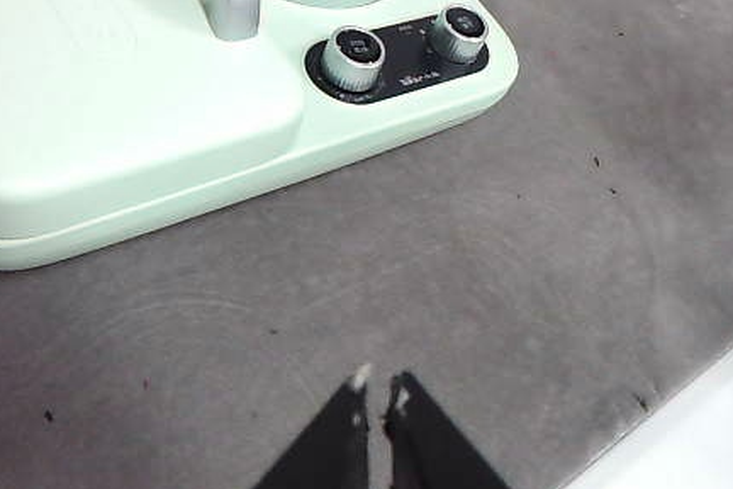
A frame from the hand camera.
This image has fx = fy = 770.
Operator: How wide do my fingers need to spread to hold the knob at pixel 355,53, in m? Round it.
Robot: About 0.03m
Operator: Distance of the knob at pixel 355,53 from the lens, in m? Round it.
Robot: About 0.42m
